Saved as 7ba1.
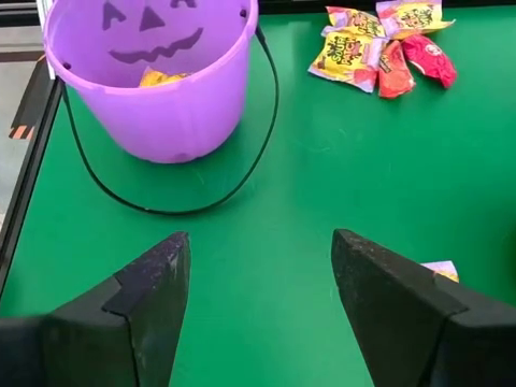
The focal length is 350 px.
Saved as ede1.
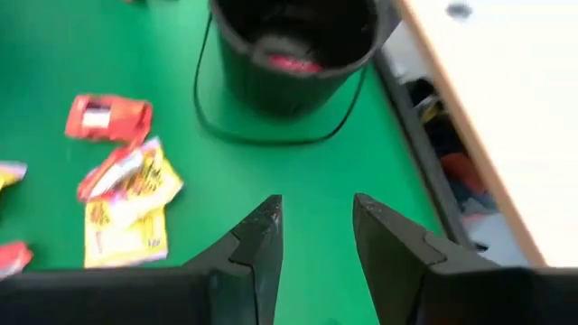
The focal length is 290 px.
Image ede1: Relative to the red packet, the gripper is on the right.
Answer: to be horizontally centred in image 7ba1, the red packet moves left.
